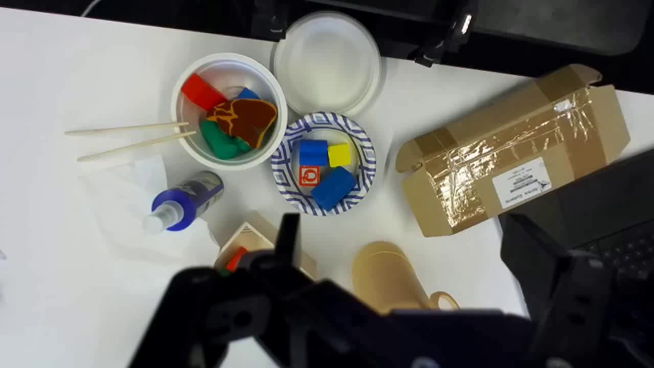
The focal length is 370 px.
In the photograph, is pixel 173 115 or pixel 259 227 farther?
pixel 259 227

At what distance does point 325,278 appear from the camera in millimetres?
610

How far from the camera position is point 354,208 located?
23.31 inches

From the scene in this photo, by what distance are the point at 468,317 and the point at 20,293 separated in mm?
754

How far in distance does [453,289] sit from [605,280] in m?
0.55

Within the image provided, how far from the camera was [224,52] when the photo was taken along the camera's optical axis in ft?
1.83

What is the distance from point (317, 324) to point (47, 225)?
66.9 centimetres

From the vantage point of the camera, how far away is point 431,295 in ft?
1.88

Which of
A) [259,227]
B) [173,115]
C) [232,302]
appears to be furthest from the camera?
[259,227]

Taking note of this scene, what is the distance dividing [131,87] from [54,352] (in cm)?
45.9

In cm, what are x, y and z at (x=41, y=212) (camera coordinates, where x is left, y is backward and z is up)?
(45.0, -58.6, -4.2)

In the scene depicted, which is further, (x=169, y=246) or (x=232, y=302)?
(x=169, y=246)

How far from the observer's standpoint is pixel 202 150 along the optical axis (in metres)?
0.53

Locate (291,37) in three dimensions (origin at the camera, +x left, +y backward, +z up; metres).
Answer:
(0.054, -0.533, 0.212)

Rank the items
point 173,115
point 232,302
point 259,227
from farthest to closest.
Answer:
point 259,227
point 173,115
point 232,302

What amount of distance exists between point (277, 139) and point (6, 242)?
0.47 metres

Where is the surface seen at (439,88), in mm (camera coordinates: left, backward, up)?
(-166, -566, 148)

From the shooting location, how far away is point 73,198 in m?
0.58

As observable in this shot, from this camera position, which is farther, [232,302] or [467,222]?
[467,222]

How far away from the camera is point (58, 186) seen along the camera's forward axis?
580 mm

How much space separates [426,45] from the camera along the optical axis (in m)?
0.47

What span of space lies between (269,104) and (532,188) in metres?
0.39

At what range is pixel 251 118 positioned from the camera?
19.90 inches
